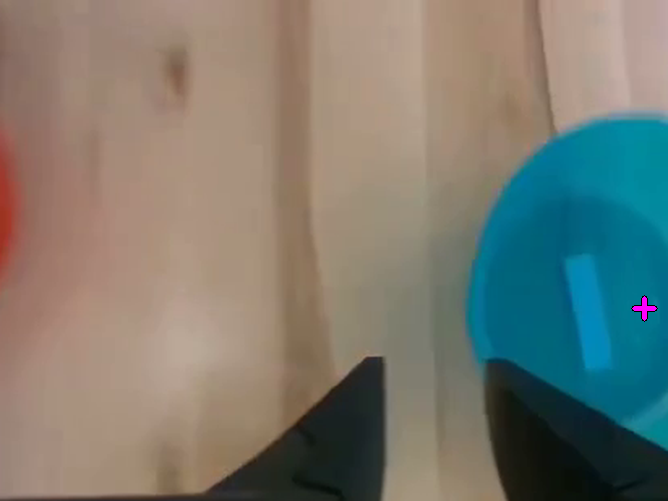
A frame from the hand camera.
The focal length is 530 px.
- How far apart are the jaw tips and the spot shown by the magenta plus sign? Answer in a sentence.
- From the end effector fingertips to the spot shown by the magenta plus sign it is 14.5 centimetres.
